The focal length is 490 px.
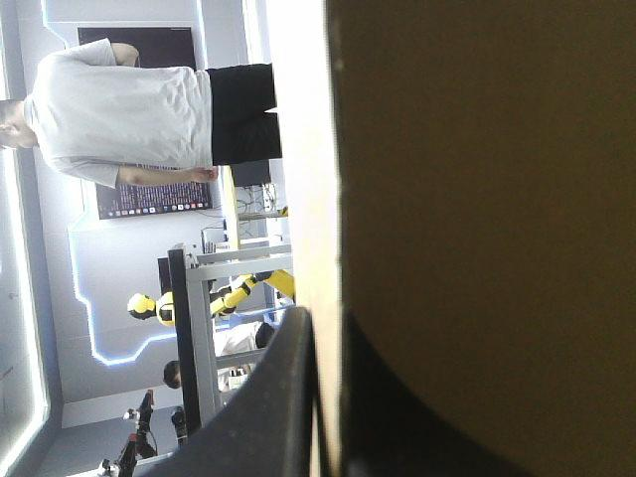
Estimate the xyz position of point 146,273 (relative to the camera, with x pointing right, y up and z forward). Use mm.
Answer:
(-1097, -393, 3219)

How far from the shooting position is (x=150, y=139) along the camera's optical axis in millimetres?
1507

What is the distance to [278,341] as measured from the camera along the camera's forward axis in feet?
0.320

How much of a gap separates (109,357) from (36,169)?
4.227 ft

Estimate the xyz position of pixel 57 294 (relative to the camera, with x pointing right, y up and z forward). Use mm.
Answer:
(-1625, -512, 3133)

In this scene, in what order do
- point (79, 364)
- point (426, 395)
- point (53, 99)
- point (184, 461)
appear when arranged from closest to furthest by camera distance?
1. point (184, 461)
2. point (426, 395)
3. point (53, 99)
4. point (79, 364)

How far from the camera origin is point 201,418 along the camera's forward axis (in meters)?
1.232

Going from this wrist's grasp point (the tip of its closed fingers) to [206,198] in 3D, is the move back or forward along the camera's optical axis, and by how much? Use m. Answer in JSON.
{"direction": "forward", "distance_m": 3.177}

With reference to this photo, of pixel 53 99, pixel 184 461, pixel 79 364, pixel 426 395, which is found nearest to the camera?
pixel 184 461

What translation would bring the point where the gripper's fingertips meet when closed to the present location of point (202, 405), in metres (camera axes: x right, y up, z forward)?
(-0.282, -0.449, 1.115)

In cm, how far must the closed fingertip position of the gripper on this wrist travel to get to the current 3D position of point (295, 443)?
5.4

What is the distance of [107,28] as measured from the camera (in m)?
3.482

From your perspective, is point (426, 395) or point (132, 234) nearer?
point (426, 395)

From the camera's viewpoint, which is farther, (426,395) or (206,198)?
(206,198)

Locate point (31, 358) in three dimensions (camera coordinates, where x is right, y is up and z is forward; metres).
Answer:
(-1.735, -0.887, 3.042)

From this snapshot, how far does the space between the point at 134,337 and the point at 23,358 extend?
0.630 meters

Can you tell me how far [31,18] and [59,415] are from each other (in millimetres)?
2631

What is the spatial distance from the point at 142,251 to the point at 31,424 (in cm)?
119.4

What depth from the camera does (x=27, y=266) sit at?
3014 millimetres

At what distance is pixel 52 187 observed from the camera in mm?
3175

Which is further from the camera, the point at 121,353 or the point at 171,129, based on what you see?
the point at 121,353

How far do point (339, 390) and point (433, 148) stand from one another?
0.043m

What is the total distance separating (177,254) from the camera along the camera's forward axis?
126.2 centimetres

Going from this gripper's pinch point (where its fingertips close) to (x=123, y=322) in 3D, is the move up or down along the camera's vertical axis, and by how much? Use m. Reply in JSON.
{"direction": "down", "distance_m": 0.671}

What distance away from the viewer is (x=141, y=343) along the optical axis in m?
3.210

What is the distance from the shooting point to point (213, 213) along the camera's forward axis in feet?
10.881

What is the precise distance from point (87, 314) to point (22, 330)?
1.198 ft
